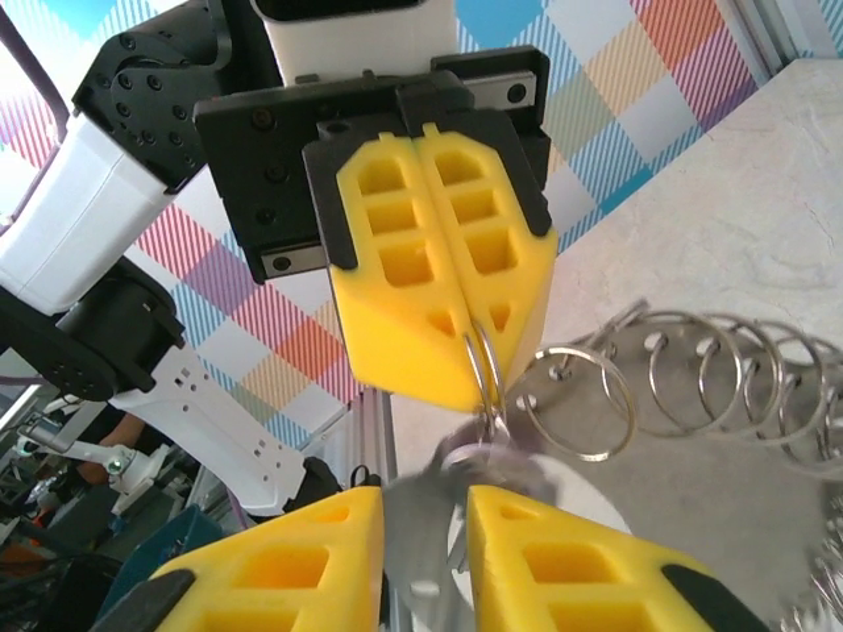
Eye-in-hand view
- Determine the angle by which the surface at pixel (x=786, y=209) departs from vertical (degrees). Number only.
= 90
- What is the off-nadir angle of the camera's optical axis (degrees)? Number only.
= 66
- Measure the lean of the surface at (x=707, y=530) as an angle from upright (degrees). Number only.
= 90
